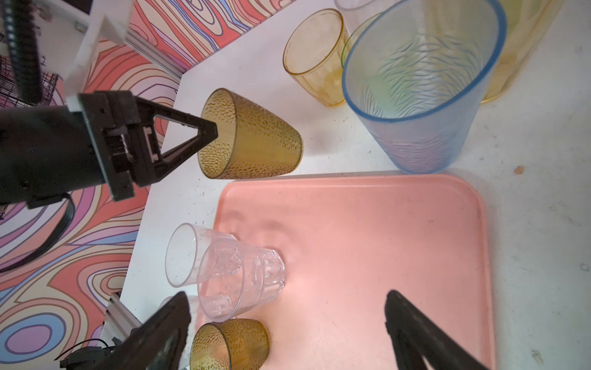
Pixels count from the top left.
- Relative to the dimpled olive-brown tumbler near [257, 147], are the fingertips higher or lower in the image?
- The fingertips are lower in the image.
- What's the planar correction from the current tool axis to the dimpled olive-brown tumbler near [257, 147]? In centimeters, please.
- The gripper should go 3.0 cm left and 2.7 cm up.
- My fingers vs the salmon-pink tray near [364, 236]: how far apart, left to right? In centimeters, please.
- Close to 9.3 cm right.
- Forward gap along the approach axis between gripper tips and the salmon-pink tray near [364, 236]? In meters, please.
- Still 0.134 m.
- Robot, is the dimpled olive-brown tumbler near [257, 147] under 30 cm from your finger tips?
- Yes.
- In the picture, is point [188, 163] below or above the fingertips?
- In the picture, point [188, 163] is above the fingertips.
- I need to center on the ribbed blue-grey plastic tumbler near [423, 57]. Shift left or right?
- Pretty sure it's right.
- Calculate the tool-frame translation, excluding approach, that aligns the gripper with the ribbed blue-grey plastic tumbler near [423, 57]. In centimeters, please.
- You'd move 10.8 cm right and 9.9 cm up.
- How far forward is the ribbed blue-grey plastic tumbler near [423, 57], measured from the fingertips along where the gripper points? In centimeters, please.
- 12.6 cm along the approach axis.
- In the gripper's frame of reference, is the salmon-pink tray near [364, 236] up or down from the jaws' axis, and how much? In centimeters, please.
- For the arm to point straight at the salmon-pink tray near [364, 236], its up/down shift in the gripper's frame is 7.5 cm down.
